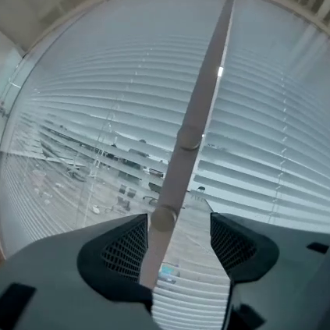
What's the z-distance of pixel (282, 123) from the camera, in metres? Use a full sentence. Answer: Seen from the camera, pixel (282, 123) lies at a depth of 0.154 m.
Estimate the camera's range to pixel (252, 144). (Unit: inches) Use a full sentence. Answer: The camera is separated from pixel (252, 144) by 6.6 in.
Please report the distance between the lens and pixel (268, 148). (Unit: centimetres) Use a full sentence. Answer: From the viewpoint of this photo, pixel (268, 148) is 16.2 cm away.
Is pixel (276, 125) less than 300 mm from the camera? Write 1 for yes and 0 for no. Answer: 1
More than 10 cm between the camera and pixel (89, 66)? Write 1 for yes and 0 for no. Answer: 1
